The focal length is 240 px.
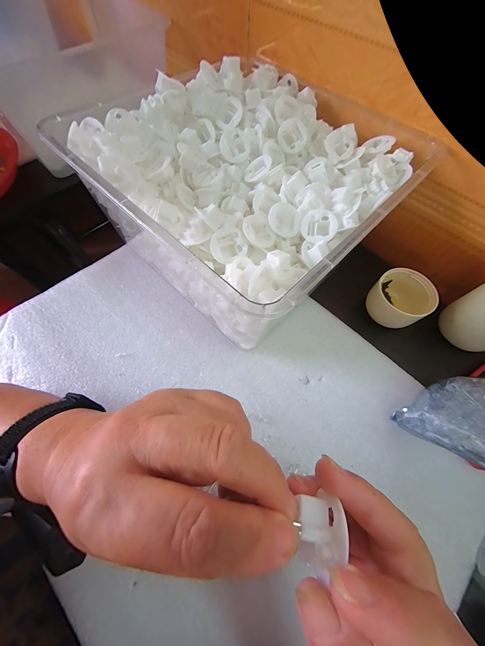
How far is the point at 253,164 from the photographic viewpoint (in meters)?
0.261

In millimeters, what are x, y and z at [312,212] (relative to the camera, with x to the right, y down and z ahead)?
(67, -105, 228)

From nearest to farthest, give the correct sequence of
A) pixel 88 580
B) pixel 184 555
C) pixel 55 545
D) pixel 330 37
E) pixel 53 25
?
pixel 184 555, pixel 55 545, pixel 88 580, pixel 330 37, pixel 53 25

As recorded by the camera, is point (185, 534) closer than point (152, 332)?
Yes

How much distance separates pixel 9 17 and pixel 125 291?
0.597 metres

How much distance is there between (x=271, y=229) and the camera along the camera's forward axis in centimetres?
22.5

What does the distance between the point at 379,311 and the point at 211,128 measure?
0.298m

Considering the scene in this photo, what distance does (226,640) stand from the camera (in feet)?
0.605

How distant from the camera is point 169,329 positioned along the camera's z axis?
29.7 cm

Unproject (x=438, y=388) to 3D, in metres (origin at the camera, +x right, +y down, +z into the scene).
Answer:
(0.193, 0.065, 0.235)

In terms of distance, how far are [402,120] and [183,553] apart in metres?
0.398

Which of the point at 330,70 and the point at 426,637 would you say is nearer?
the point at 426,637

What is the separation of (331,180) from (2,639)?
0.456 m

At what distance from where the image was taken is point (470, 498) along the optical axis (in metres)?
0.232

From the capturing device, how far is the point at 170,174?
24.4 cm

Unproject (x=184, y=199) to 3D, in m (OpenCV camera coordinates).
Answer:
(-0.060, -0.128, 0.247)

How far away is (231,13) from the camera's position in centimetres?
31.4

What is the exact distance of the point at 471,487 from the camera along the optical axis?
23.7cm

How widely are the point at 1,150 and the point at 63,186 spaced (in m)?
0.133

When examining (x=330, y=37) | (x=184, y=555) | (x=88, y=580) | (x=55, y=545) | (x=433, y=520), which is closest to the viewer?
(x=184, y=555)

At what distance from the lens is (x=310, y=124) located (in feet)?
0.924

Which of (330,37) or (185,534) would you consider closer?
(185,534)

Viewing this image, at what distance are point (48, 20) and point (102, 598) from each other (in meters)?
0.907
